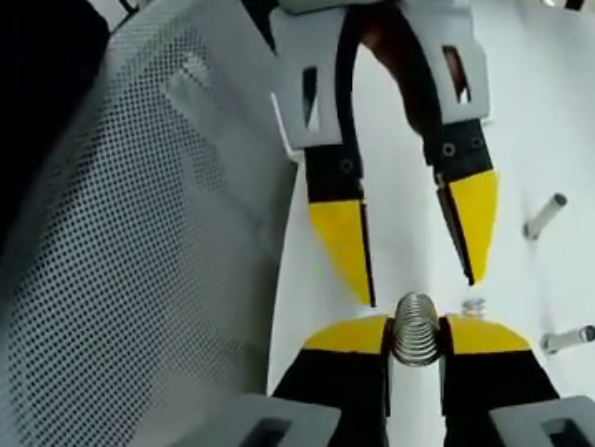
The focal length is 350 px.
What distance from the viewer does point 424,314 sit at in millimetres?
119

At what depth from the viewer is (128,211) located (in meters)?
0.206

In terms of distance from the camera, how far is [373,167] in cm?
29.8

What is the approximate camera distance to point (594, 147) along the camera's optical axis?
0.855 feet

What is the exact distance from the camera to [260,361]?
0.996 ft

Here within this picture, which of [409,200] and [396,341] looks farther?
[409,200]

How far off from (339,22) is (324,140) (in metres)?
0.048

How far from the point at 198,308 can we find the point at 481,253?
0.667 feet

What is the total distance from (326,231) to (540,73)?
14.39 inches

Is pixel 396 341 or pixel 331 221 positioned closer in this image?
pixel 396 341

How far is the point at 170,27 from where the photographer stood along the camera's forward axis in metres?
0.211

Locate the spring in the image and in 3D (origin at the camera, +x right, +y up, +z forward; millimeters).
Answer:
[417, 324], at (40, -37, 116)

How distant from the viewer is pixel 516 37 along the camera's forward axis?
349mm

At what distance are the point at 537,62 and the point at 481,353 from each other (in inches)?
16.28

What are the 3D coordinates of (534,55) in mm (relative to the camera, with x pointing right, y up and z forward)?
(287, 208, 330)

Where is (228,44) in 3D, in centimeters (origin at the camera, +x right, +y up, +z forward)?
(-6.5, 14.2, 26.3)

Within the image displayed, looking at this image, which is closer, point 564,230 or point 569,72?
point 564,230

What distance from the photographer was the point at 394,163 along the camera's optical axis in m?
0.295
